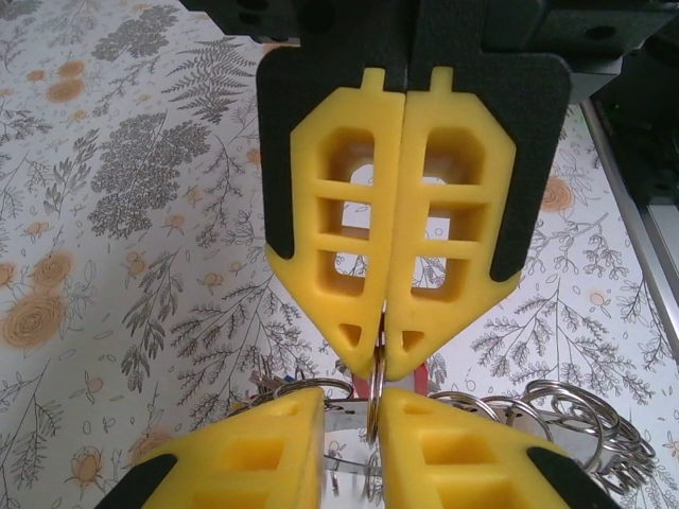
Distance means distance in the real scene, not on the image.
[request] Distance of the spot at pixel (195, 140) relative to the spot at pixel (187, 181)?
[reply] 54 millimeters.
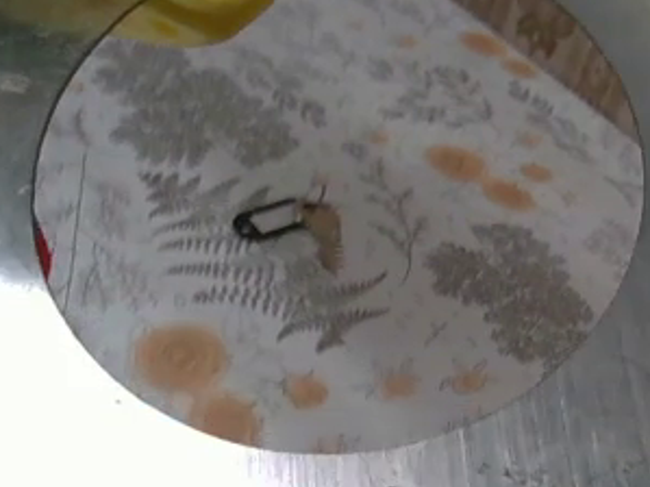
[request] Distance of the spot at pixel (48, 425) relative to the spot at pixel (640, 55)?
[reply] 101 millimeters.
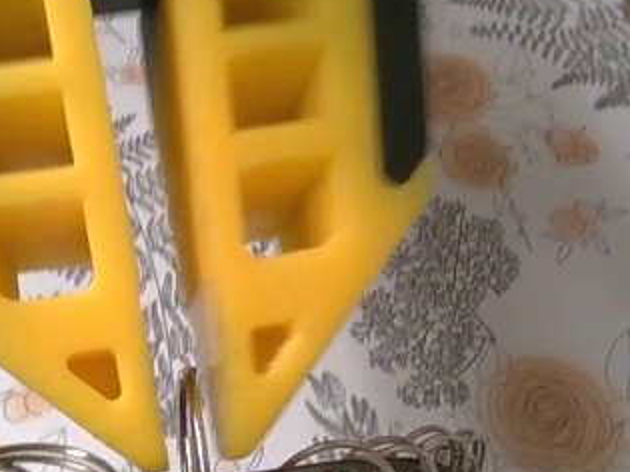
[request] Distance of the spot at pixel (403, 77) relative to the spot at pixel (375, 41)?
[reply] 5 millimeters.
